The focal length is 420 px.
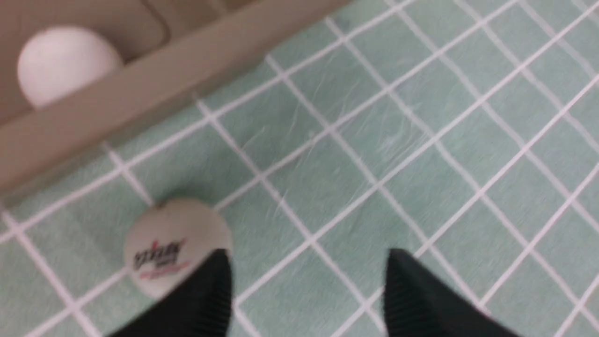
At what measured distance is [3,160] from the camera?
97 mm

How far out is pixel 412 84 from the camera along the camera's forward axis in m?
0.255

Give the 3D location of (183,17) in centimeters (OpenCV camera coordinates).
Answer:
(-6.3, -8.3, 22.5)

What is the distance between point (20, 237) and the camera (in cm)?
17.1

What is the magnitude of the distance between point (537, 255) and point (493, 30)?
0.154 meters

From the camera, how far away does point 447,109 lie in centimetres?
25.5

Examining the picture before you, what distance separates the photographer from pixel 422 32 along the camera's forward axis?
0.892ft

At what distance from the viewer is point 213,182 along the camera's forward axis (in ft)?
0.658

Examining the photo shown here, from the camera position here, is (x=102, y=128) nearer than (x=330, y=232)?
Yes

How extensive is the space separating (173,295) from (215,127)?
13.2 centimetres

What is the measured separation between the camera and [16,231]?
171 mm

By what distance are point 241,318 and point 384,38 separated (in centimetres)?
18.3

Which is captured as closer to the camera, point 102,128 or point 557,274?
point 102,128

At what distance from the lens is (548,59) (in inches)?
11.67

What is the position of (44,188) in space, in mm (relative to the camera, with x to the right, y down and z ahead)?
(-108, 6, 179)

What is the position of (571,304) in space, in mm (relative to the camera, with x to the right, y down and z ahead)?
(149, 72, 233)

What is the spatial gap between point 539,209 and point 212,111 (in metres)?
0.195

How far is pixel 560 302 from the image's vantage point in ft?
0.760

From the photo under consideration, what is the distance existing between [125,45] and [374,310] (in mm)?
177

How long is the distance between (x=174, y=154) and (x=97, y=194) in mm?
37

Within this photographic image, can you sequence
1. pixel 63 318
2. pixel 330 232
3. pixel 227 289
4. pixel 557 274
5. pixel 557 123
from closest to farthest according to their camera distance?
pixel 227 289 < pixel 63 318 < pixel 330 232 < pixel 557 274 < pixel 557 123

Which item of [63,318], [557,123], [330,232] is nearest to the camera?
[63,318]

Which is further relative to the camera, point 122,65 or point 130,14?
point 130,14
